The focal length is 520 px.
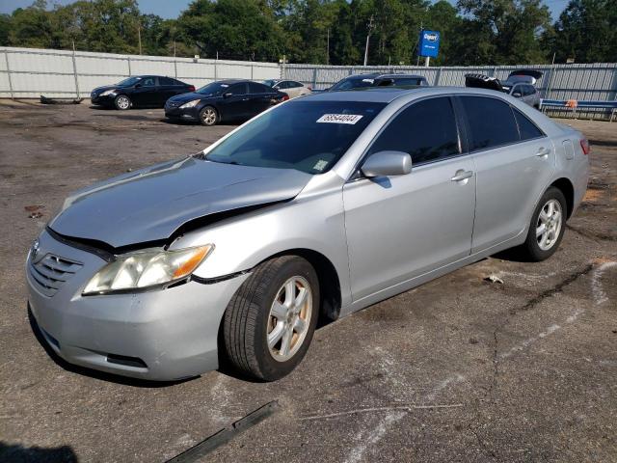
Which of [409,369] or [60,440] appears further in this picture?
[409,369]

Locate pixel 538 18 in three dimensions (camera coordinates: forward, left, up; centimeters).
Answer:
(6216, -2744, 2536)

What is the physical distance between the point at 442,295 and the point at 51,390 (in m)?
2.76

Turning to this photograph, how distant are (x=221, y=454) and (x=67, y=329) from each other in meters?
0.96

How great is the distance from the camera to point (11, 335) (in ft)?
10.9

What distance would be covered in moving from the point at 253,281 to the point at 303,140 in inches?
52.0

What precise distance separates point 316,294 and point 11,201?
546 centimetres

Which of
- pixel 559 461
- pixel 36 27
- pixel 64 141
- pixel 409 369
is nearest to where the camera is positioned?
pixel 559 461

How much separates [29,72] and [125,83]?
791 cm

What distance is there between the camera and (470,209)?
380cm

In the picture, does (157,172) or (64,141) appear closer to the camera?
(157,172)

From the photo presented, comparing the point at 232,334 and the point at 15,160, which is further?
the point at 15,160

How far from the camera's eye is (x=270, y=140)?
376 cm

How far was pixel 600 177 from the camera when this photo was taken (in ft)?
29.3

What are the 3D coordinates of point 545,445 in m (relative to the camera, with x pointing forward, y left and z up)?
(2.38, -1.08, -0.98)

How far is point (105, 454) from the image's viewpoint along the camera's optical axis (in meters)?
2.30

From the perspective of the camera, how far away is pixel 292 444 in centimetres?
237

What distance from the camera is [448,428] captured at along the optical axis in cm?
249

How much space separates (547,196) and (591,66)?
26.6 m

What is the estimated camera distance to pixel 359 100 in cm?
373

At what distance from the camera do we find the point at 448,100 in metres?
3.91

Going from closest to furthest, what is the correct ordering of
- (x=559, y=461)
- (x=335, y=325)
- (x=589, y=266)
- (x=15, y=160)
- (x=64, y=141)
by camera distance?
1. (x=559, y=461)
2. (x=335, y=325)
3. (x=589, y=266)
4. (x=15, y=160)
5. (x=64, y=141)

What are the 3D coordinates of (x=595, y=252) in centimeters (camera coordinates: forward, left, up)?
(514, -283, -20)
